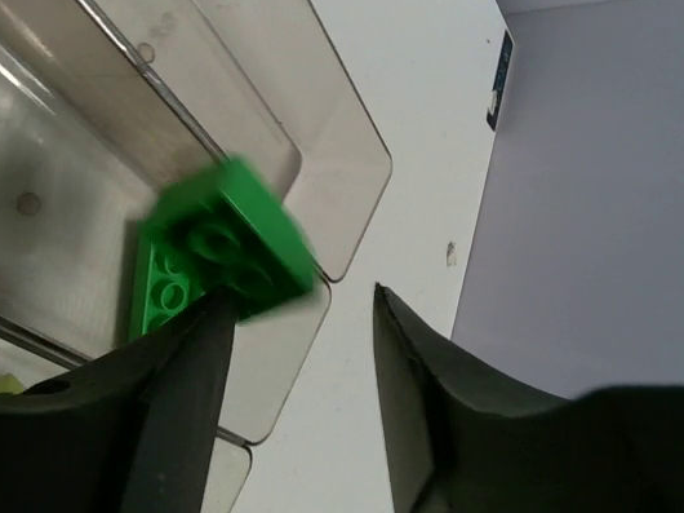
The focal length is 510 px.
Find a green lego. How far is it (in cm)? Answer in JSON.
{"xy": [214, 224], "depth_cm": 13.3}
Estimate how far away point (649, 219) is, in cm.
46.6
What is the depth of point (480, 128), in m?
0.53
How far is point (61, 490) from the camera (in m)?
0.06
